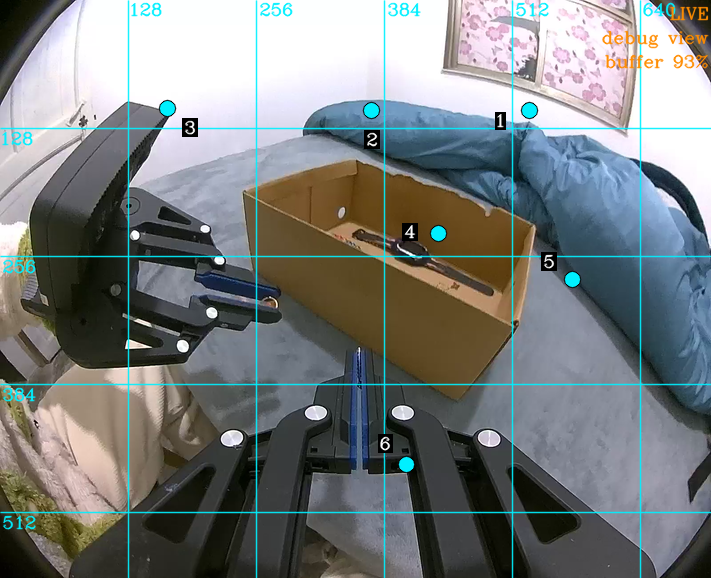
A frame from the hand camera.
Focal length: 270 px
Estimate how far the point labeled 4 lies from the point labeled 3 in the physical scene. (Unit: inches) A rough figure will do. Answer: approx. 60 in
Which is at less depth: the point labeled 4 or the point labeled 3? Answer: the point labeled 4
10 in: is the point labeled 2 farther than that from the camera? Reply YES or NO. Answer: YES
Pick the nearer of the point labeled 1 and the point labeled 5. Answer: the point labeled 5
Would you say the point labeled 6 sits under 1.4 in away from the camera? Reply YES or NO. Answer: NO
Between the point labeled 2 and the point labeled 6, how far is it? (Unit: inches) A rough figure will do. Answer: approx. 39 in
